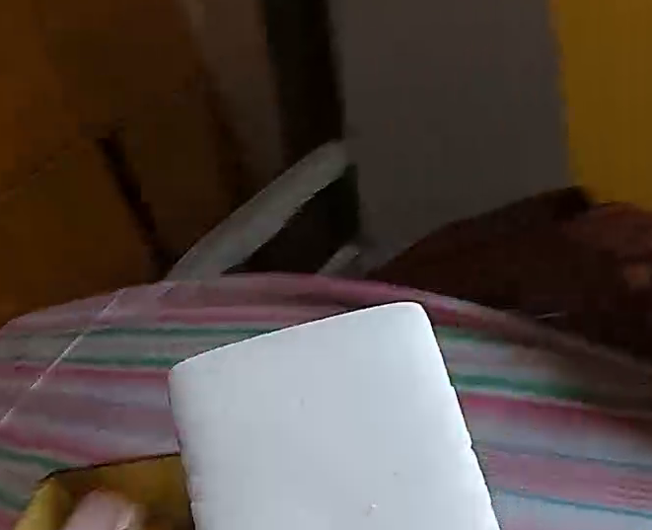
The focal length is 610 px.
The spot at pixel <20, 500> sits 17 inches from the camera.
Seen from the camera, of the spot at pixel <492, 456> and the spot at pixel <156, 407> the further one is the spot at pixel <156, 407>.
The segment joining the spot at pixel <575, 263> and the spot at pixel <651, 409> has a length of 4 inches.
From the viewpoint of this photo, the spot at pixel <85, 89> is 46 inches away.
